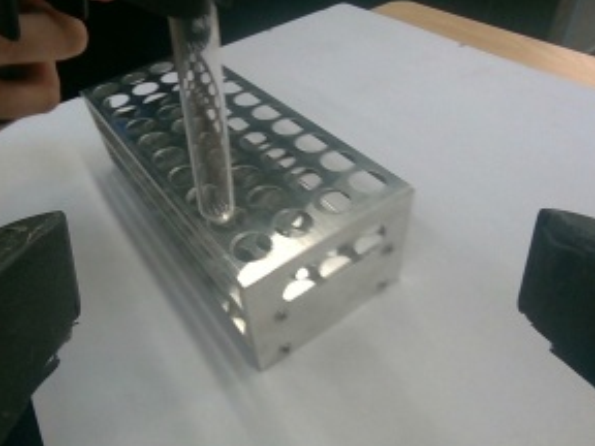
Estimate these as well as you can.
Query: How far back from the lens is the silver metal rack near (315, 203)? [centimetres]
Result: Roughly 22.3 cm from the viewpoint.
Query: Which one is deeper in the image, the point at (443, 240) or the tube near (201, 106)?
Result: the point at (443, 240)
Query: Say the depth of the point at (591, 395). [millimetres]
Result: I'd estimate 222 mm.
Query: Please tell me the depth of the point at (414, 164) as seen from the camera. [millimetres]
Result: It's roughly 358 mm from the lens.
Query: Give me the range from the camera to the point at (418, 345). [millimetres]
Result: That's 245 mm.
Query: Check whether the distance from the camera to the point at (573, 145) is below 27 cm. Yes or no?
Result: No
